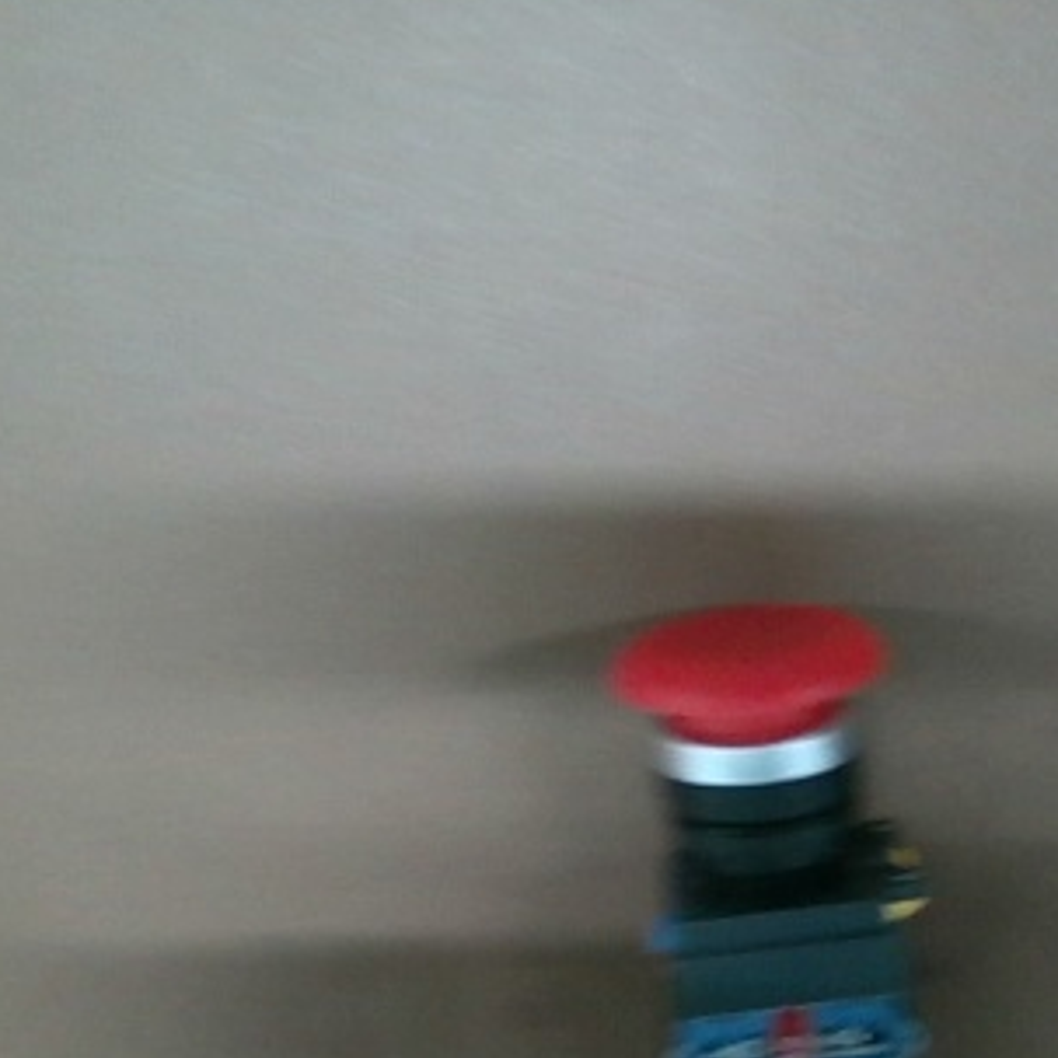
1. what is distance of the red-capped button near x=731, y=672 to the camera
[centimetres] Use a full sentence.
The red-capped button near x=731, y=672 is at a depth of 18.6 centimetres.
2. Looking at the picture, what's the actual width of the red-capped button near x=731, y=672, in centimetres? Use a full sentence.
To fit around the red-capped button near x=731, y=672, the fingers should spread 3.7 centimetres.
